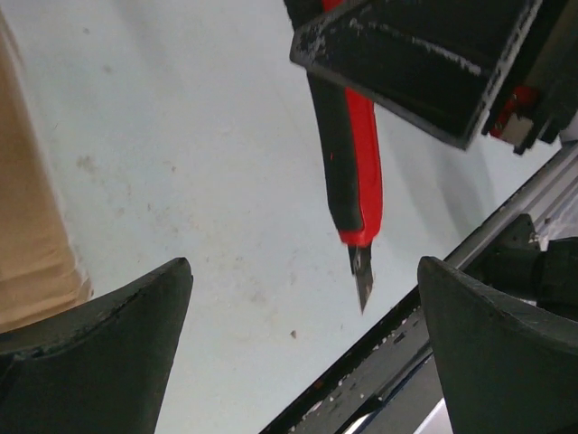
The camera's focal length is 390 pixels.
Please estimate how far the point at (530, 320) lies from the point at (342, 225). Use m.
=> 0.107
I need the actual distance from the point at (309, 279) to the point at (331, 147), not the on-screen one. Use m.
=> 0.219
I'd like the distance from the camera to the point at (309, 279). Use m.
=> 0.372
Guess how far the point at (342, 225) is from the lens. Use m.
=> 0.183
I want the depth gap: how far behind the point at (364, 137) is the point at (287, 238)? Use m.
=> 0.191
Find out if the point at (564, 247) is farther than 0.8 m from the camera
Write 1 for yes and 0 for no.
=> 0
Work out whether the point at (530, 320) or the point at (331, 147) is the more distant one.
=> point at (331, 147)
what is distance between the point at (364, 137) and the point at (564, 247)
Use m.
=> 0.358
